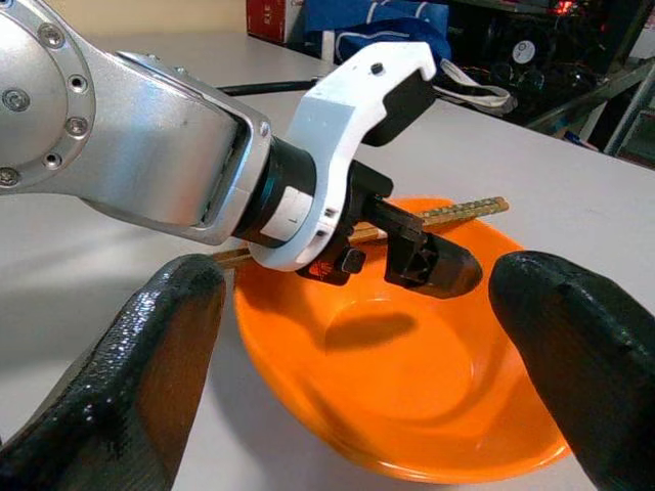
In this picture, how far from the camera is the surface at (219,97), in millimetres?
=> about 143 mm
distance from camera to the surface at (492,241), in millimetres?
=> about 264 mm
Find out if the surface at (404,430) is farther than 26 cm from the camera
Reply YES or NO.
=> NO
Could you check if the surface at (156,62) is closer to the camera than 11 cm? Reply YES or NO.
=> NO
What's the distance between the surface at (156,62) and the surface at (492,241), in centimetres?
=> about 21 cm
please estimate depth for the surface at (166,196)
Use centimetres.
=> about 14 cm
